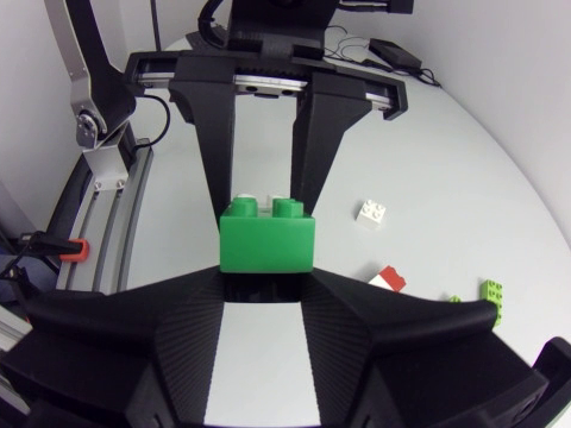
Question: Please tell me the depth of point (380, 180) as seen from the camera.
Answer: Estimated at 16.8 in.

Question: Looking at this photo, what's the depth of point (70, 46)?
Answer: Somewhere near 7.1 in.

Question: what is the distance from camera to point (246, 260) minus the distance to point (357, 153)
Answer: Around -14.8 in, I think.

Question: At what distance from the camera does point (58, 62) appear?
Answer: Estimated at 40.3 in.

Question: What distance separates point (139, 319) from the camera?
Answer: 1.6 in.

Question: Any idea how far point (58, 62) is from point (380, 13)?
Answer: Straight line: 74.0 in.

